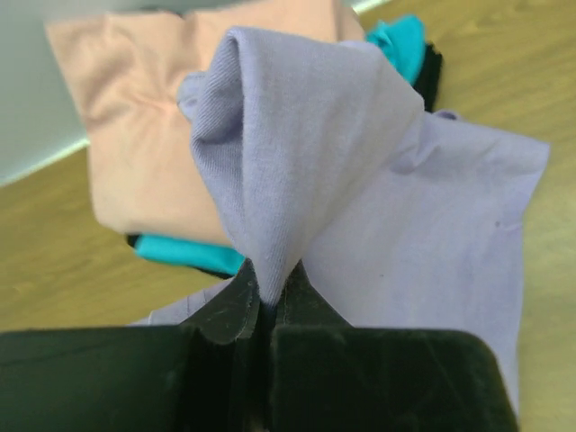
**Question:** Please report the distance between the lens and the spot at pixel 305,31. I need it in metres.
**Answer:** 0.257 m

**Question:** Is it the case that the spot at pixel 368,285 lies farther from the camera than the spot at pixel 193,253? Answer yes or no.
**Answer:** no

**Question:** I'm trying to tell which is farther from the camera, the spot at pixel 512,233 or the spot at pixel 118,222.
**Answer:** the spot at pixel 118,222

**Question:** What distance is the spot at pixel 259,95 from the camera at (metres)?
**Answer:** 0.089 m

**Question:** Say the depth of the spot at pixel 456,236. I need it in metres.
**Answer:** 0.258 m

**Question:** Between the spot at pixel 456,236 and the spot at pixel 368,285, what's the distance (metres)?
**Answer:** 0.080 m

